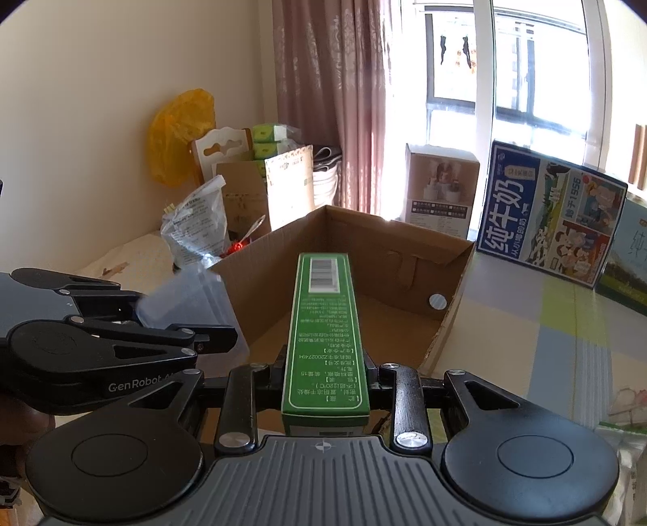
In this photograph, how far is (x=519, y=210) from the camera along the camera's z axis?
458 mm

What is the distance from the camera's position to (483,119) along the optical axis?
1245 mm

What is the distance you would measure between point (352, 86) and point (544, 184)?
1233 millimetres

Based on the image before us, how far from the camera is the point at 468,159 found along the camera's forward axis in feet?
1.532

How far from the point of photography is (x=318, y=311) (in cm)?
12.1

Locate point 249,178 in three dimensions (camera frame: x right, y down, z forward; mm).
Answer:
(-269, -368, 1039)

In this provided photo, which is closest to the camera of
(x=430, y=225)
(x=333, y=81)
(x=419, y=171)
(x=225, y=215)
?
(x=419, y=171)

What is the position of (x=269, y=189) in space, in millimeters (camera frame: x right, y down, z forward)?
(-196, -327, 1055)

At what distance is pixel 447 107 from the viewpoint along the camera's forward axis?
1.922 meters

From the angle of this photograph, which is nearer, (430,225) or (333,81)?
(430,225)

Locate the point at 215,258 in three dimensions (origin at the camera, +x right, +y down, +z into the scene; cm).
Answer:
(-37.0, -7.1, 98.8)

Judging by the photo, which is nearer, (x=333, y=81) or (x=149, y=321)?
(x=149, y=321)

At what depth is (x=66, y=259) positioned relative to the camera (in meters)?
1.058

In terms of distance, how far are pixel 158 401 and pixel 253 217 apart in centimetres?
110.8

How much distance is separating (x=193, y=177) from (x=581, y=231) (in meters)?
1.432

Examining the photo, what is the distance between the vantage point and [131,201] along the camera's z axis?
1274 mm

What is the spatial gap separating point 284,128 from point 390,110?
1.806 ft

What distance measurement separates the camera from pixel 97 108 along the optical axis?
937 mm

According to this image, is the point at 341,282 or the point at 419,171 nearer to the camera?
the point at 341,282

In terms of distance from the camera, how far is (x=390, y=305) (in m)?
0.424

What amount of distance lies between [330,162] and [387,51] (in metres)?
0.665

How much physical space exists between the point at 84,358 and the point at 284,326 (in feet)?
1.048

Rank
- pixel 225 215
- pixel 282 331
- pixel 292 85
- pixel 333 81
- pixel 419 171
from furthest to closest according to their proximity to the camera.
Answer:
pixel 292 85
pixel 333 81
pixel 225 215
pixel 419 171
pixel 282 331
